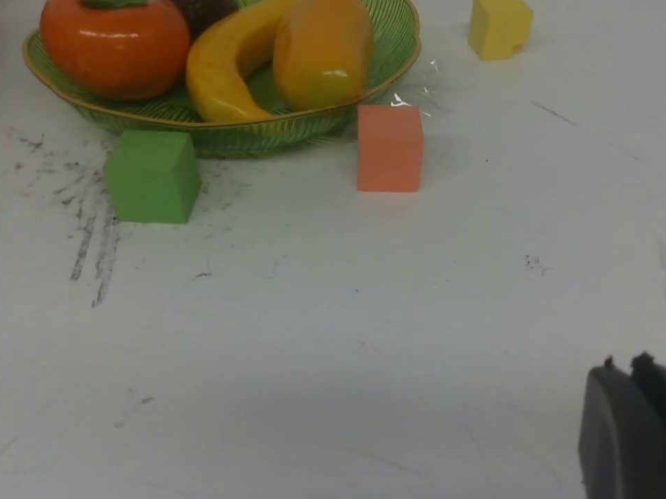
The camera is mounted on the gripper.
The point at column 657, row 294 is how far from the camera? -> 29.3 centimetres.
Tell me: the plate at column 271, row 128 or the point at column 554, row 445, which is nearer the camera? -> The point at column 554, row 445.
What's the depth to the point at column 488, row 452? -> 23.5 centimetres.
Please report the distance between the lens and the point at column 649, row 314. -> 28.4 centimetres.
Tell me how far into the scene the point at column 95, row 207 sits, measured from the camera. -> 35.1 centimetres.
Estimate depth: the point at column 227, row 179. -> 36.8 centimetres.
